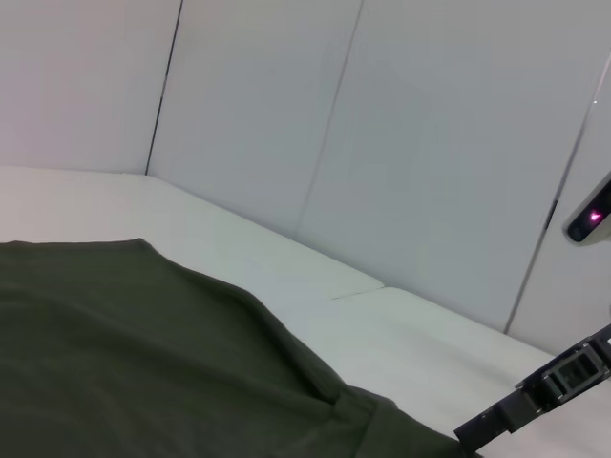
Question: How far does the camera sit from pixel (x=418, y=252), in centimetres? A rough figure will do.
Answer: Maybe 93 cm.

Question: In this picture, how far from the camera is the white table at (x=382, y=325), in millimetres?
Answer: That's 728 mm.

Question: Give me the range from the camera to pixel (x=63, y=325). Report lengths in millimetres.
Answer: Roughly 494 mm.

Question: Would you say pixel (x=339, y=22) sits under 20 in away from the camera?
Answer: no

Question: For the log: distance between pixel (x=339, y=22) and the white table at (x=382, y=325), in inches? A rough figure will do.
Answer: Close to 21 in.

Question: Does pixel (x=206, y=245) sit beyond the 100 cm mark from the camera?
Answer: no

